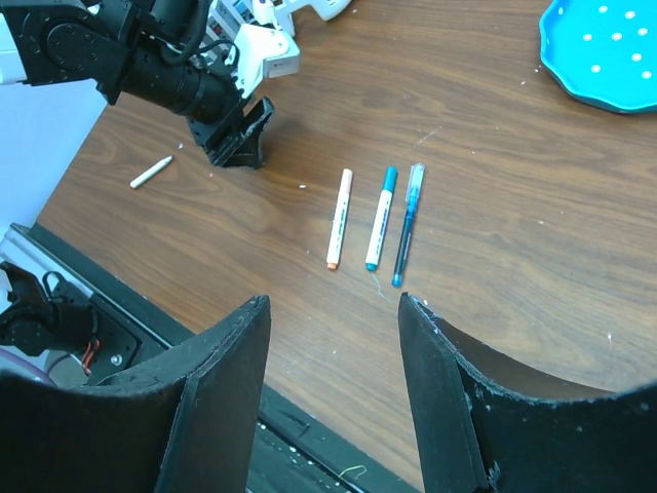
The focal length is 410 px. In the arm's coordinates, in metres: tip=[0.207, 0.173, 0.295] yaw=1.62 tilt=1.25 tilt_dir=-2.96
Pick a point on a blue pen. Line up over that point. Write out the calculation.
Blue pen: at (416, 177)
Spot straight below the gripper: (437, 362)
Error right in the picture ≈ -0.006 m
Error up in the picture ≈ 0.202 m
Picture right, in the arm's axes = (cos(yaw), sin(yaw)) = (cos(1.62), sin(1.62)) = (-0.049, 0.999)
Picture up, in the arm's axes = (-sin(yaw), cos(yaw)) = (-0.999, -0.049)
Move = error right × picture right + error up × picture up = -0.006 × (-0.049, 0.999) + 0.202 × (-0.999, -0.049) = (-0.202, -0.016) m
New position = tip + move = (0.207, 0.173) + (-0.202, -0.016) = (0.005, 0.157) m
Length of the move = √((-0.202)² + (-0.016)²) = 0.203 m
Already lined up (within 0.02 m)? 0.203 ≥ 0.02, so no
